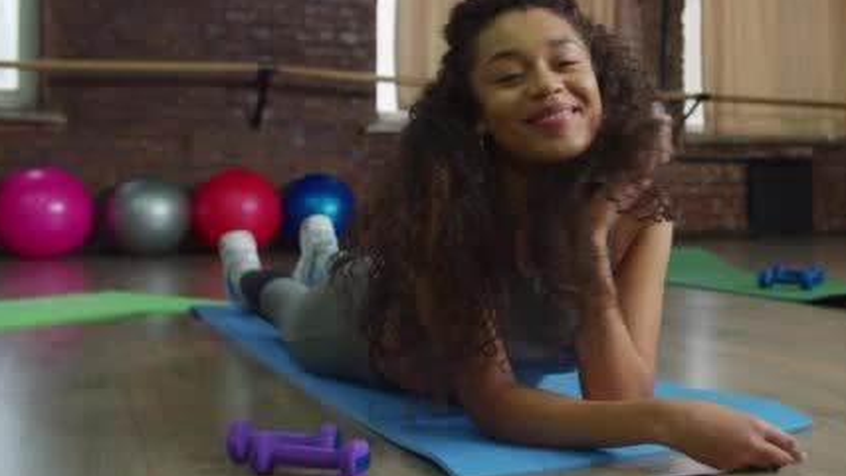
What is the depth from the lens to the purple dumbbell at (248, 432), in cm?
118.6
